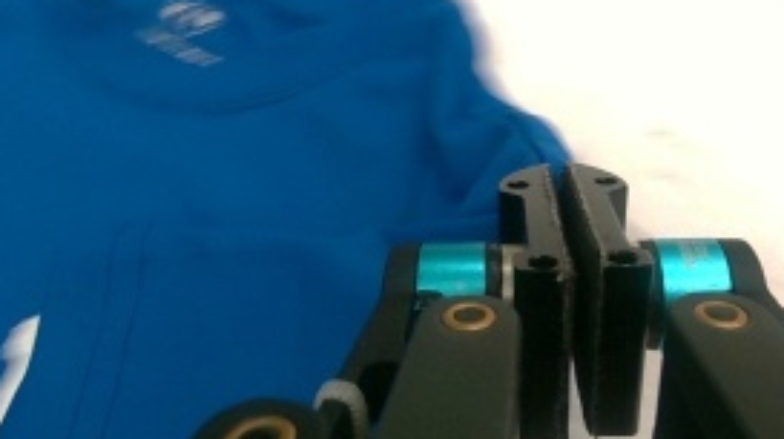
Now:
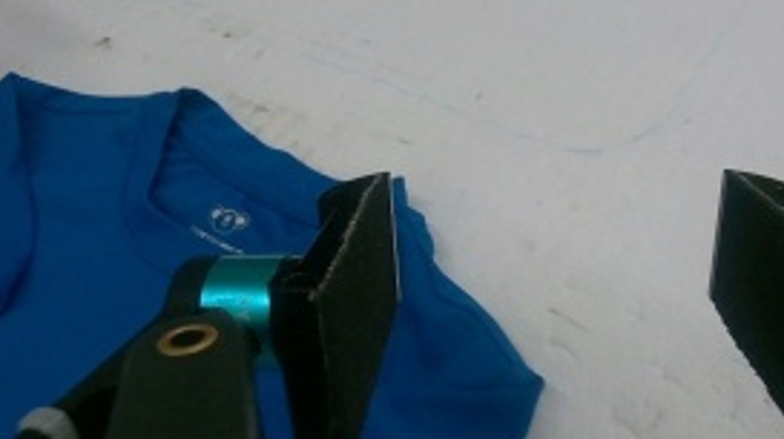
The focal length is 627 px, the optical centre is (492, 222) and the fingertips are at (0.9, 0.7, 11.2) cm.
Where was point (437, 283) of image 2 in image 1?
[473, 102]
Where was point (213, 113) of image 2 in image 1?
out of view
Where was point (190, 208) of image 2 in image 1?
[137, 5]
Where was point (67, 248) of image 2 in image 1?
out of view
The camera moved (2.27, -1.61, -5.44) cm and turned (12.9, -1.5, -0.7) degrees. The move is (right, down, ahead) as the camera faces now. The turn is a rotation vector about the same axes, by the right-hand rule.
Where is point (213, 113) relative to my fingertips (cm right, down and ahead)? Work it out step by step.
Match in image 1: out of view, so can't triangulate
Estimated depth ~ 27.5 cm
Right of the camera = (x - centre x) * depth / focal length = (213 - 492) * 27.5 / 627 = -12.2 cm
Down from the camera = (y - centre y) * depth / focal length = (113 - 222) * 27.5 / 627 = -4.8 cm
From the fingertips = (right, down, depth) - fingertips = (-12.2, -4.8, 27.5) - (0.9, 0.7, 11.2) = (-13.1, -5.5, 16.3) cm
Between the fingers? no
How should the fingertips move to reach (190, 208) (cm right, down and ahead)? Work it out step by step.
Match in image 1: (137, 5)
Lens distortion: small
Corrected for the turn = (137, 5) rotated by (-12.9, 1.5, 0.7) degrees = (177, 152)
Shift in y = 152 - 208 = -56 px
Pixels from centre = 152 - 222 = -70 px
Depth = (focal length * move down - pixels from centre * move ahead) / shift = (627 * (-1.61) - (-70) * (-5.44)) / (-56) = (-1009.47 - 380.8) / (-56) = -1390.27 / (-56) = 24.8 cm
Right of the camera = (x - centre x) * depth / focal length = (190 - 492) * 24.8 / 627 = -11.9 cm
Down from the camera = (y - centre y) * depth / focal length = (208 - 222) * 24.8 / 627 = -0.6 cm
From the fingertips = (right, down, depth) - fingertips = (-11.9, -0.6, 24.8) - (0.9, 0.7, 11.2) = (-12.8, -1.3, 13.6) cm
Between the fingers? no
